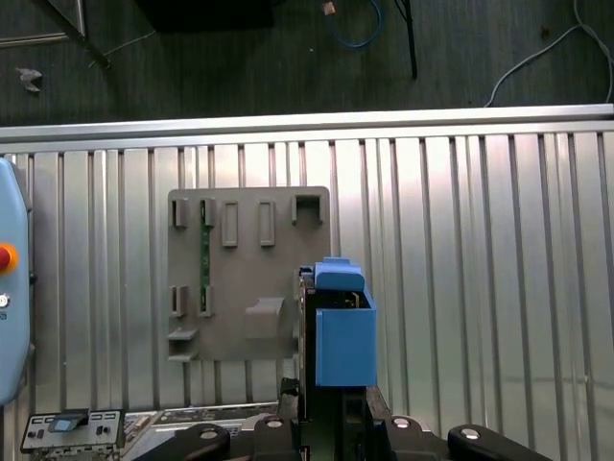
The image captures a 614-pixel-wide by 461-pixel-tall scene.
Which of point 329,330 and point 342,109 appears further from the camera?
point 342,109

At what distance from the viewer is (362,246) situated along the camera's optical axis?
1.613ft

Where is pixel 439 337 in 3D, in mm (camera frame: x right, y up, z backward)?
(170, -131, -486)

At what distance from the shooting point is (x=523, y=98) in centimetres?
134.9

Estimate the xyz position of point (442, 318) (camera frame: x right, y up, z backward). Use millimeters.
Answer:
(174, -107, -487)

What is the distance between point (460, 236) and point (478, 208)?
1.71 inches

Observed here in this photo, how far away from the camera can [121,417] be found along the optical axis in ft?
1.164

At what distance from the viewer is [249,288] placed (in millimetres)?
478

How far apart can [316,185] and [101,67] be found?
1245 mm

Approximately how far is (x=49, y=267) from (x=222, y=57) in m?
1.093

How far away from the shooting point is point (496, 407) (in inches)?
18.99

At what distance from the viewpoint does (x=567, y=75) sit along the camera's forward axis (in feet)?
4.457

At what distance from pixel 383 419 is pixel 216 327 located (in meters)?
0.391

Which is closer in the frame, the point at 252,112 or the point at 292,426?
the point at 292,426

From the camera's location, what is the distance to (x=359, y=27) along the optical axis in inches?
53.37

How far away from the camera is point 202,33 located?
1.350 meters

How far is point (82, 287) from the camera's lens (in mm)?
486

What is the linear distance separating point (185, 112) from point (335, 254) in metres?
1.065

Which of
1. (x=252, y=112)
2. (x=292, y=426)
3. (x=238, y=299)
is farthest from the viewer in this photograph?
(x=252, y=112)

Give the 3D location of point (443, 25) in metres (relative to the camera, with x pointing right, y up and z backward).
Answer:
(0.494, 0.761, -1.363)

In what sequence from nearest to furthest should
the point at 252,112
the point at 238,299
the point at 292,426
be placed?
the point at 292,426 → the point at 238,299 → the point at 252,112

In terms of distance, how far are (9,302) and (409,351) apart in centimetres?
48.8

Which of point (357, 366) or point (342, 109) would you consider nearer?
point (357, 366)
